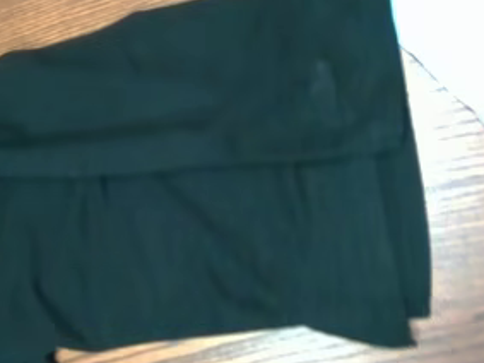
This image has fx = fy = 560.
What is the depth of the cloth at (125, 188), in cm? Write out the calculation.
Actual size ~ 28.2 cm
Edges: (94, 33), (156, 340)
Apparent size = sqrt((156 - 94)**2 + (340 - 33)**2) = 313 px
Depth = focal length * actual size / apparent size = 560 * 28.2 / 313 = 50.5 cm
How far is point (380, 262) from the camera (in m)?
0.410
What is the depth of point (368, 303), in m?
0.409
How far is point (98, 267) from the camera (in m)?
0.494
